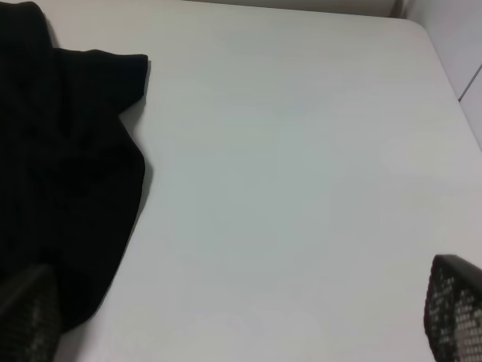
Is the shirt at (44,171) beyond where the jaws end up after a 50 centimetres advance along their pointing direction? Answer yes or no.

no

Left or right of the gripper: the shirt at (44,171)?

left

